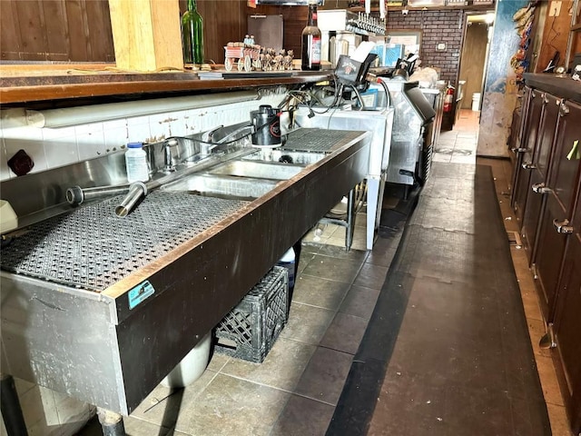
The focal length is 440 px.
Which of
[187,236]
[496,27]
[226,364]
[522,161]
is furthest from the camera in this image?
[496,27]

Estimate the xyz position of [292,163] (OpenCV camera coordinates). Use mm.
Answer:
(13, -315, 2500)

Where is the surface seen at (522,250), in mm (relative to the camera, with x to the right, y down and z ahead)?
(1867, 259, 3512)

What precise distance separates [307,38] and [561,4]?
10.4ft

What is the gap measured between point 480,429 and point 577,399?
0.38 m

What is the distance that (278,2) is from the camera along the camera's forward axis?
3.84 metres

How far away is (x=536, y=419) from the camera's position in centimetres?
180

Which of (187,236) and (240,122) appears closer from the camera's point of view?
(187,236)

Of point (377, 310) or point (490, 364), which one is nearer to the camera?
point (490, 364)

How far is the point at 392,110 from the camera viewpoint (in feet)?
11.5

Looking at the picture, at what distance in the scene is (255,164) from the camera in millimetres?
2312

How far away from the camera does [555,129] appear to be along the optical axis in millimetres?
2502

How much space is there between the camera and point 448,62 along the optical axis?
9.09m

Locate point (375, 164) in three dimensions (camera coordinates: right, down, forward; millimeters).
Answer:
(640, -400, 3289)

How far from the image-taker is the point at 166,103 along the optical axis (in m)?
1.94

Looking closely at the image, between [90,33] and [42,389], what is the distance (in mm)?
2630

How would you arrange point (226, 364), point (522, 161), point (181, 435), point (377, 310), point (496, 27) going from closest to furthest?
point (181, 435) < point (226, 364) < point (377, 310) < point (522, 161) < point (496, 27)

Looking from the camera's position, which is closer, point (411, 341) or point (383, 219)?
point (411, 341)

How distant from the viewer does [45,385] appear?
108cm

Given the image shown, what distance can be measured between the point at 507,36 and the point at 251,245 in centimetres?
643

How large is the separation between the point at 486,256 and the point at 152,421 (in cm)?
268

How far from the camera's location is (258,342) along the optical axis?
2.07 m

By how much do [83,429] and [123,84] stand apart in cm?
132
